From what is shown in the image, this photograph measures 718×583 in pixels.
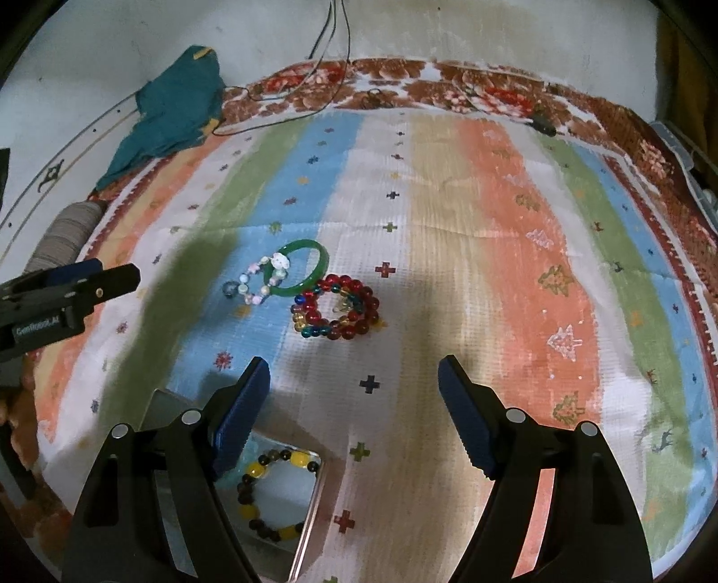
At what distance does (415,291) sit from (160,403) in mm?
243

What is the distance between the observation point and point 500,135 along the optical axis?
43.8 cm

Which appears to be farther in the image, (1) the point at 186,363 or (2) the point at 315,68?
(2) the point at 315,68

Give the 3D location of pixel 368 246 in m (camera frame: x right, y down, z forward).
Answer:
(0.011, -0.050, 0.294)

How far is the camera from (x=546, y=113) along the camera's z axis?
485 millimetres

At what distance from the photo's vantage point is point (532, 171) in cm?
36.3

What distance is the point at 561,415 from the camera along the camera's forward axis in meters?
0.17

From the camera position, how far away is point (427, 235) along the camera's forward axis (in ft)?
0.96

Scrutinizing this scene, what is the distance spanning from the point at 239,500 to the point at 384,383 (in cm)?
15.9

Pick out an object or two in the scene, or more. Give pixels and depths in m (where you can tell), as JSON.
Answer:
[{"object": "pastel bead bracelet", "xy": [260, 282]}, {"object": "striped cloth", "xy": [493, 215], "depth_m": 0.304}, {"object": "green bangle", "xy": [303, 269]}, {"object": "small ring", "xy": [229, 289]}, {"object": "teal cloth", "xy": [175, 107], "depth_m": 0.580}, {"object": "red bead bracelet", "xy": [336, 309]}]

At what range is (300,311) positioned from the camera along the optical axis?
260mm

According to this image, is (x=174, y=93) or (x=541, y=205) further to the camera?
(x=174, y=93)

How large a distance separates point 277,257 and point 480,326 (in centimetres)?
21.9

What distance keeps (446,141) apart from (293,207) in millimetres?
305

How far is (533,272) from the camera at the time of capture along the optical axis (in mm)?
254

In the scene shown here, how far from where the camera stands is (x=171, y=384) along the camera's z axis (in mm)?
222

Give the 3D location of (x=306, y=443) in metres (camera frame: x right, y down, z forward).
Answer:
(-0.041, 0.119, 0.193)

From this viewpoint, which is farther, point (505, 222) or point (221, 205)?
point (221, 205)
